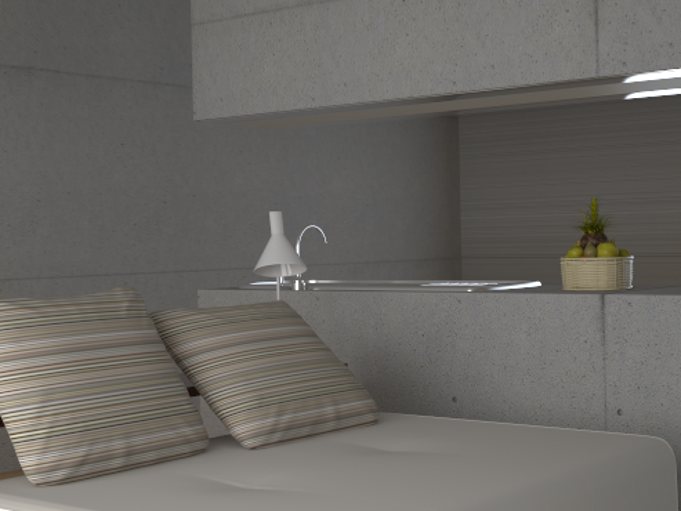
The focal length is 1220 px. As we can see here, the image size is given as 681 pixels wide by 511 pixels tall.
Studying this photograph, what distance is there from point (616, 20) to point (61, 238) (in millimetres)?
3611

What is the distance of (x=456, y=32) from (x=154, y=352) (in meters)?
2.33

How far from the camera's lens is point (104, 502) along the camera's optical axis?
3621 millimetres

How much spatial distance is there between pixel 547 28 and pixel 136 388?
2.54m

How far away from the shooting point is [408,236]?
10.0 metres

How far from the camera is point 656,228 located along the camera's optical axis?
951 cm

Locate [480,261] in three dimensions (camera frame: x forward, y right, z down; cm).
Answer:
(1053, 121, 5)

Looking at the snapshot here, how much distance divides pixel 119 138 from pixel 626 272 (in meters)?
3.43

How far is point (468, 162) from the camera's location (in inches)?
417

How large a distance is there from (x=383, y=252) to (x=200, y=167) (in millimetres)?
2104

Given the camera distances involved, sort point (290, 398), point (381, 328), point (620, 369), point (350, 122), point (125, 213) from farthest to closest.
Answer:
point (125, 213)
point (350, 122)
point (381, 328)
point (620, 369)
point (290, 398)

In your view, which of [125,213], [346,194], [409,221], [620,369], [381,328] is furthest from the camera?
[409,221]

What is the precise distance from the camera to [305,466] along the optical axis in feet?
13.5

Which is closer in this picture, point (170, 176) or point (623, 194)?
point (170, 176)

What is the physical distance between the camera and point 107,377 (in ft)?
13.6

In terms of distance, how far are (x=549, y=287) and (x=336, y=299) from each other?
1081mm

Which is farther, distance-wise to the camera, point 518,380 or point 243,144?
point 243,144

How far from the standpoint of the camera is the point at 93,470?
156 inches

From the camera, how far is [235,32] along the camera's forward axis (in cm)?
667

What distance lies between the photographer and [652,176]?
952 centimetres

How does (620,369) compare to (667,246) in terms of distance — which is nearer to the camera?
(620,369)

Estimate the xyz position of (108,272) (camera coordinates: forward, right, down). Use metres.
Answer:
(7.55, -1.43, 0.11)

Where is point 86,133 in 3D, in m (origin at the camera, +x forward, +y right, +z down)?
(7.42, -1.54, -0.74)
